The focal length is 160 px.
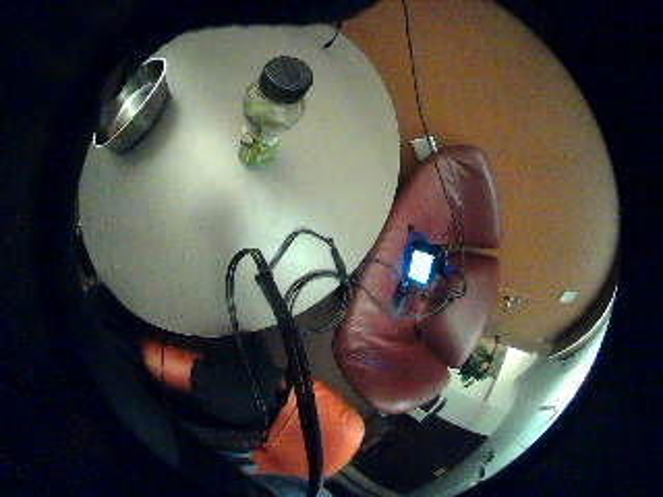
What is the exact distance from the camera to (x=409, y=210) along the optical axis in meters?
0.488

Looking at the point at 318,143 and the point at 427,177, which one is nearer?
the point at 318,143

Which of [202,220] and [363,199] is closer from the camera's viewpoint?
[202,220]

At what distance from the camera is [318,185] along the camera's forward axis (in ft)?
1.079

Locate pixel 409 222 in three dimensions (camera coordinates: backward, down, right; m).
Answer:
(-0.488, -0.056, 0.241)

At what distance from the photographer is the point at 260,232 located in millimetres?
274

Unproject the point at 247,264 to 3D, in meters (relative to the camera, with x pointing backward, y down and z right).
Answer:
(-0.264, 0.046, -0.165)

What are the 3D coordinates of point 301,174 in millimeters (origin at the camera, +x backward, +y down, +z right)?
(-307, -134, -73)

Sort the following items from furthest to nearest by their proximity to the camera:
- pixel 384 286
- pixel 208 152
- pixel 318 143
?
pixel 384 286, pixel 318 143, pixel 208 152

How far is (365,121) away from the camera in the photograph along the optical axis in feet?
1.276

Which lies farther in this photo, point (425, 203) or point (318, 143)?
point (425, 203)

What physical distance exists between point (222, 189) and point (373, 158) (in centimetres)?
38.5

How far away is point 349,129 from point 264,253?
0.371m

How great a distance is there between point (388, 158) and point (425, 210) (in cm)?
23.7

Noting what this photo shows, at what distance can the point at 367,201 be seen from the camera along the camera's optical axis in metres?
0.408

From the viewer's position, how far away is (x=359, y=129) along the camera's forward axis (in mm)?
378

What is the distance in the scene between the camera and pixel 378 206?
43.0 centimetres

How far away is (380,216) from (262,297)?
363 mm

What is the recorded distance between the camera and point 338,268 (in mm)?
366

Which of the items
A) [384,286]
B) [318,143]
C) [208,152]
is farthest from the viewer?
[384,286]

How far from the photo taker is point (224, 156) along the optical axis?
22.4 cm

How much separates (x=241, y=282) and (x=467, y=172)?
2.738 ft
